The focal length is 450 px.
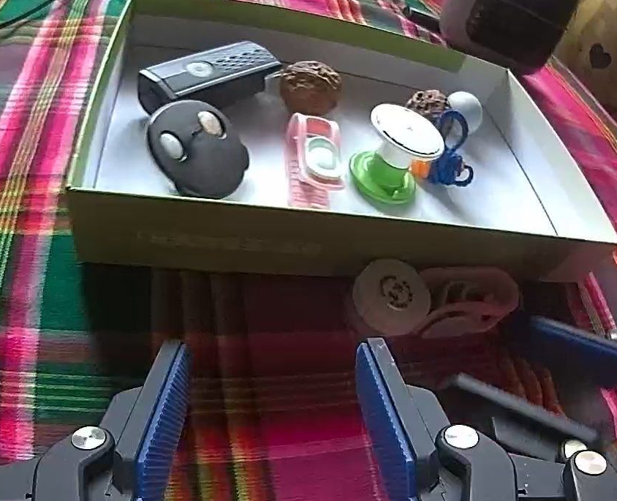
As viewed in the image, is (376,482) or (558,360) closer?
(376,482)

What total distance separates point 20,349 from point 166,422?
6.2cm

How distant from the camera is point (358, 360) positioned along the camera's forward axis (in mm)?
118

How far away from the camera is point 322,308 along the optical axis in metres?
0.158

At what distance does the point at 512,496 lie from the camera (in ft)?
0.203

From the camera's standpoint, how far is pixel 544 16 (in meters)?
0.311

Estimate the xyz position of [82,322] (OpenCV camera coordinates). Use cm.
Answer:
(-7.0, 2.3, 12.7)

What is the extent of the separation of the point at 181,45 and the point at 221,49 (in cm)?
4.0

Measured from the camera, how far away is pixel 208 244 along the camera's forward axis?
0.137 m

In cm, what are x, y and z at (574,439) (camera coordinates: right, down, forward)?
(7.4, 5.2, 10.0)

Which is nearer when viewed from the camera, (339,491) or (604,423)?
(339,491)

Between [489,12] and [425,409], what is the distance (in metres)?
0.343

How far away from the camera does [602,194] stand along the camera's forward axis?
28.9 cm

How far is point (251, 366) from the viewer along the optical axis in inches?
5.40

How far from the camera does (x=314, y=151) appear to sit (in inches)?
6.60

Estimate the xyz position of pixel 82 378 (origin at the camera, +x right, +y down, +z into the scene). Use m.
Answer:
(-0.065, 0.038, 0.117)

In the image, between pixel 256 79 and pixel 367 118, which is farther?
pixel 367 118

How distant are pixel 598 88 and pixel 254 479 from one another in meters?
0.910

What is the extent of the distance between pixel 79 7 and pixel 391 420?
285 mm

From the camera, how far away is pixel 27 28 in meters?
0.203

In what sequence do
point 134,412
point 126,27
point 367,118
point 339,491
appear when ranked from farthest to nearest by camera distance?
point 367,118 → point 126,27 → point 339,491 → point 134,412

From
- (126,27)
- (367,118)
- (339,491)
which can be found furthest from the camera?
(367,118)

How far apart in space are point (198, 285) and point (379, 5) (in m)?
0.339
